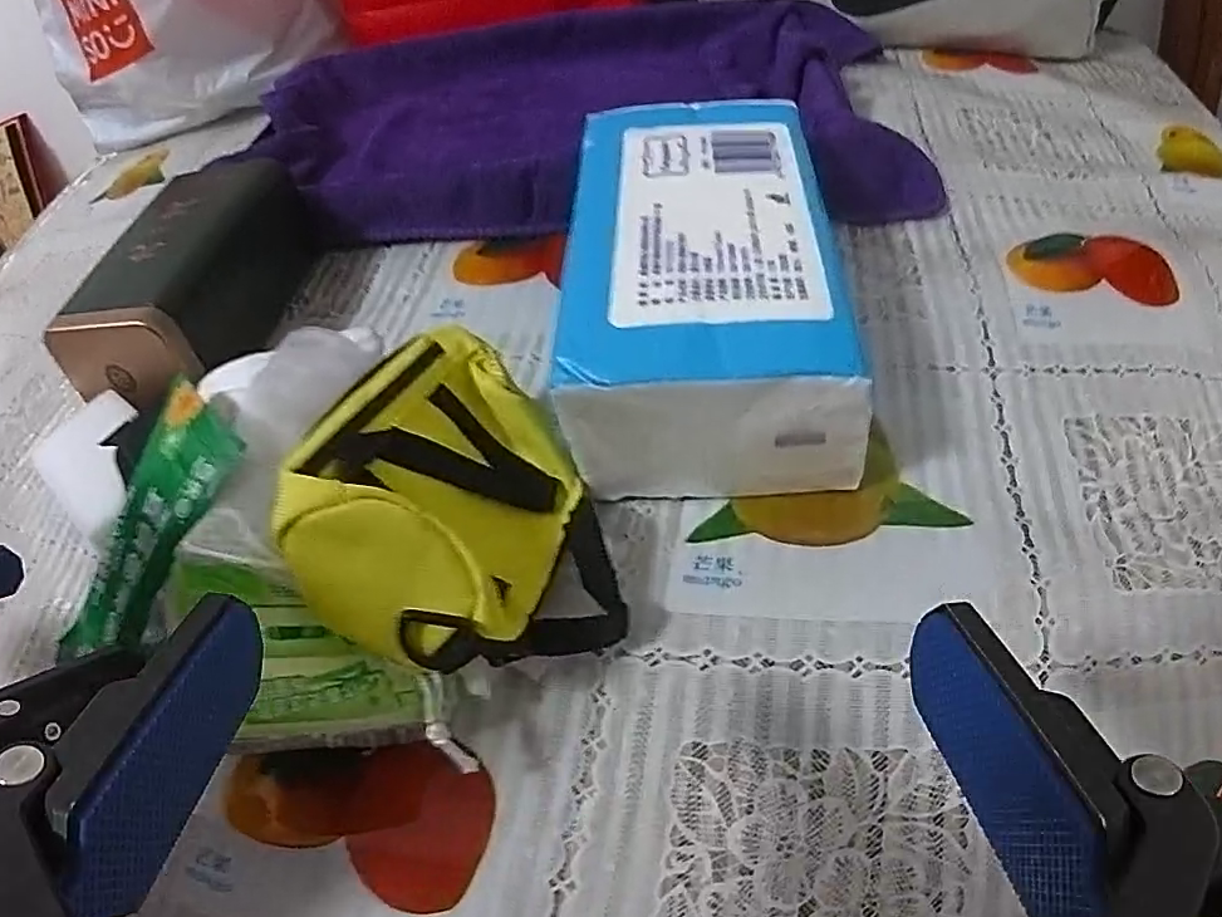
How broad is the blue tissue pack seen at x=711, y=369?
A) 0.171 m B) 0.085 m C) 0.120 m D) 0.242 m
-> B
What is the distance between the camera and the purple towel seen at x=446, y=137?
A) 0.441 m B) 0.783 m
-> A
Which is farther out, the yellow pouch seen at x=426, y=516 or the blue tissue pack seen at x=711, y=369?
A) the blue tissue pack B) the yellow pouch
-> A
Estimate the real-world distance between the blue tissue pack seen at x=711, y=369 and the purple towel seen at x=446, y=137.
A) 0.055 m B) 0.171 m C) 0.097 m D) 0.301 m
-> D
